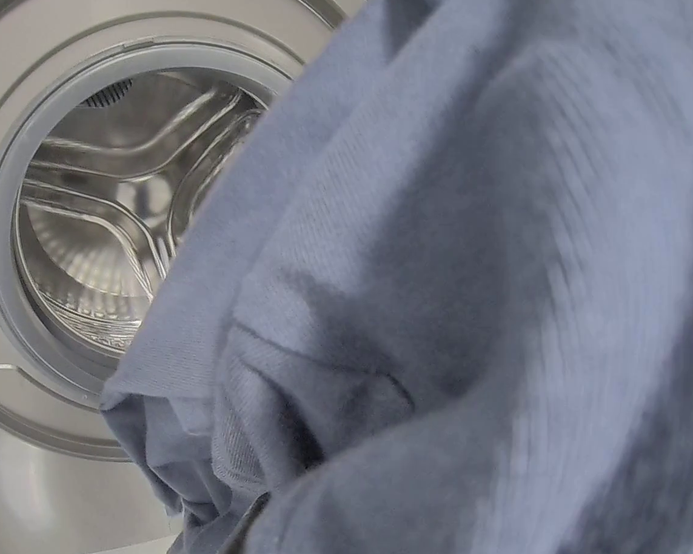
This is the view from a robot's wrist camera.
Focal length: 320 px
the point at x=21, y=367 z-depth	6.2 inches.
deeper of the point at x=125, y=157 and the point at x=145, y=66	The point at x=125, y=157.
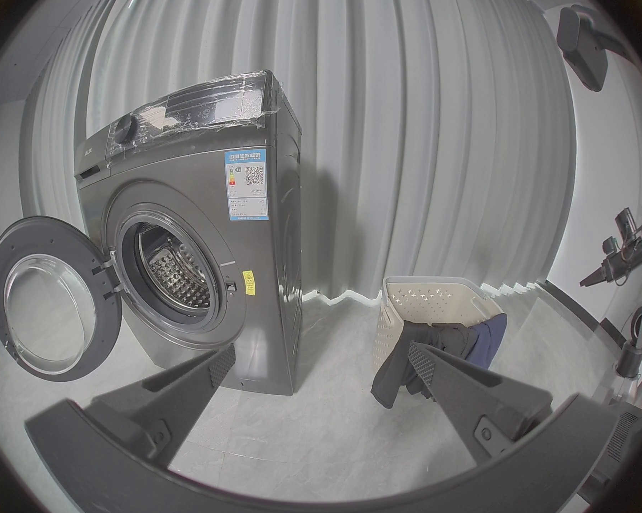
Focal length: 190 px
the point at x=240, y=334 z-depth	15.9 inches.
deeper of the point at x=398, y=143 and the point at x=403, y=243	The point at x=403, y=243.
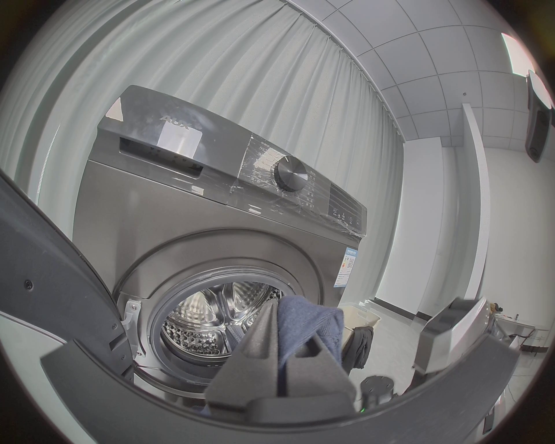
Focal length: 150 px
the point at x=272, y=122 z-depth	31.9 inches.
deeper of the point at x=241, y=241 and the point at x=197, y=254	The point at x=241, y=241.
